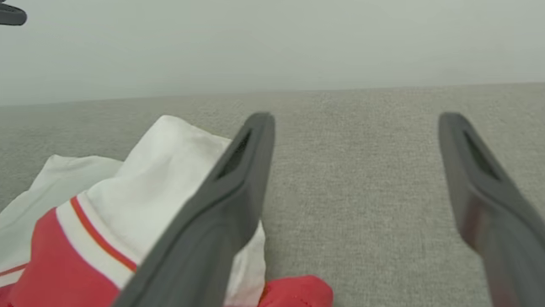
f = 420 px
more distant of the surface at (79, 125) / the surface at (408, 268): The surface at (79, 125).
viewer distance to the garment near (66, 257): 21.1 cm.
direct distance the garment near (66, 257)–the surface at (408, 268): 17.0 cm.
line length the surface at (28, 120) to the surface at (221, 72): 26.3 cm.
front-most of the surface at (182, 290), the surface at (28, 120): The surface at (182, 290).
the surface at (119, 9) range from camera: 64.7 cm.
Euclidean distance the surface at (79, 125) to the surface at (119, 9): 26.4 cm.
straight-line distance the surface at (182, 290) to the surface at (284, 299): 14.1 cm.
